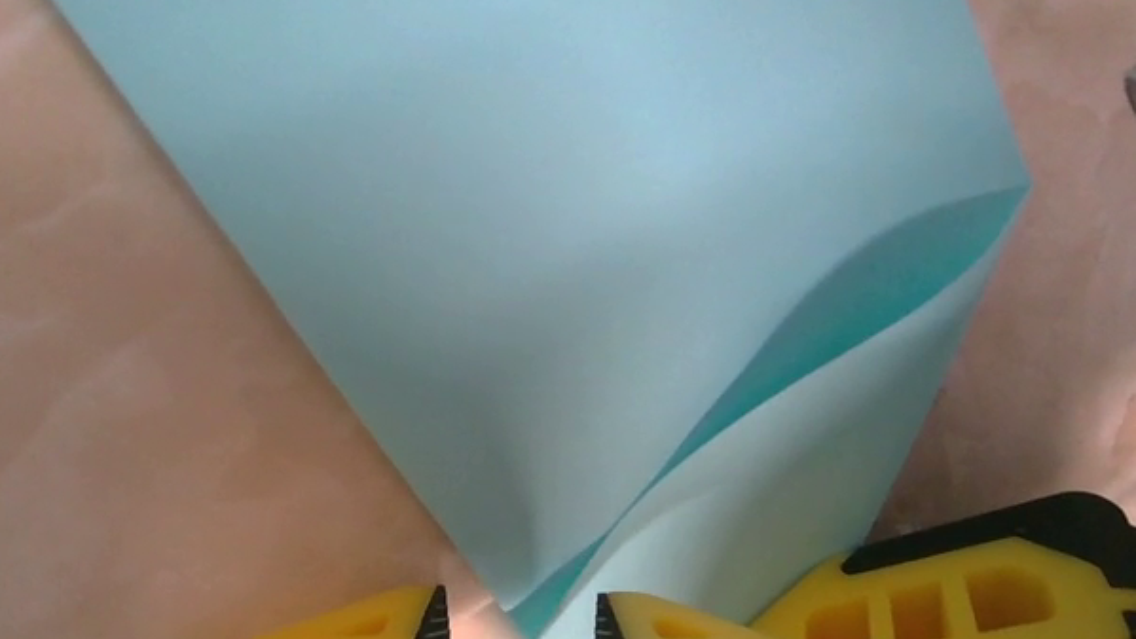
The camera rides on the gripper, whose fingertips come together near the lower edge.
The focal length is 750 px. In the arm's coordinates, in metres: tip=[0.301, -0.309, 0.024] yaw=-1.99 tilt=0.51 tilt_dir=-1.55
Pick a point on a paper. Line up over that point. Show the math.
Paper: pixel (573, 167)
Spot straight below the gripper: (492, 589)
Gap right in the picture ≈ 0.011 m
Gap up in the picture ≈ 0.055 m
Picture right, in the arm's axes = (cos(yaw), sin(yaw)) = (cos(-1.99), sin(-1.99)) = (-0.407, -0.913)
Picture up, in the arm's axes = (-sin(yaw), cos(yaw)) = (0.913, -0.407)
Move = gap right × picture right + gap up × picture up = 0.011 × (-0.407, -0.913) + 0.055 × (0.913, -0.407) = (0.046, -0.032) m
Target = tip + move = (0.301, -0.309) + (0.046, -0.032) = (0.347, -0.341) m
Distance to move = √(0.046² + (-0.032)²) = 0.056 m
Lined up to begin with (within 0.02 m)? 0.056 ≥ 0.02, so no
